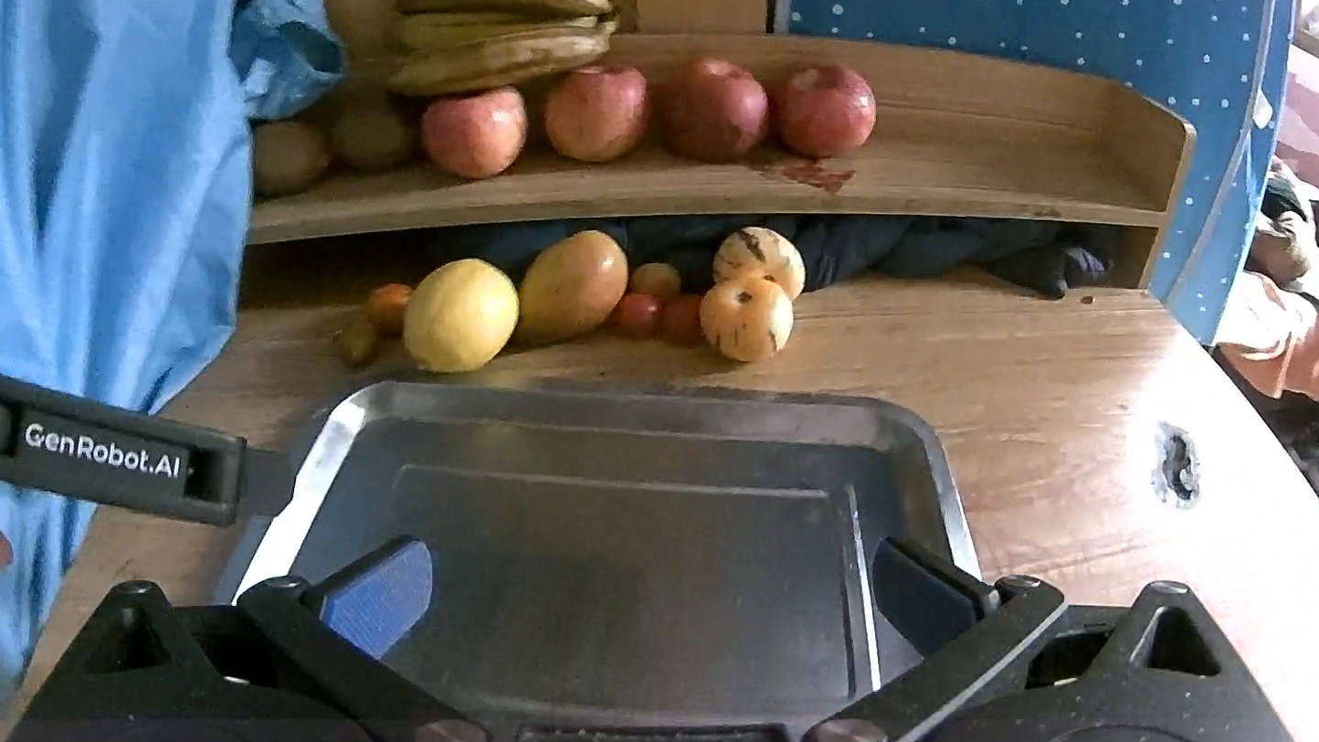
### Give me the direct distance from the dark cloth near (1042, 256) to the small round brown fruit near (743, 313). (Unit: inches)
About 9.7 inches.

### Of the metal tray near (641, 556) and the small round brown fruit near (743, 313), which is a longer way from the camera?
The small round brown fruit.

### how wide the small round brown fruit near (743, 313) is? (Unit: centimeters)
About 4.8 centimeters.

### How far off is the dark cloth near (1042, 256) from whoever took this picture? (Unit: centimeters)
About 42.5 centimeters.

